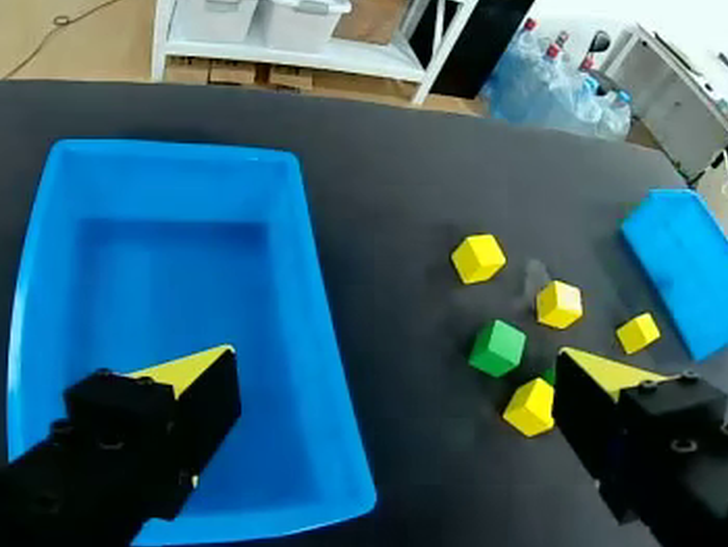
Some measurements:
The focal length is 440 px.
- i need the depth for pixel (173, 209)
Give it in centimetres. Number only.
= 29.5
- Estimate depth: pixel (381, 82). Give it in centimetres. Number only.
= 175.7
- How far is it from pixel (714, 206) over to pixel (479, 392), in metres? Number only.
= 1.585
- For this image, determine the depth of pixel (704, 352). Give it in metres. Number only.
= 0.410
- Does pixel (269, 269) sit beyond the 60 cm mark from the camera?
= No.
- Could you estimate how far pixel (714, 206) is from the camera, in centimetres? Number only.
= 126.5
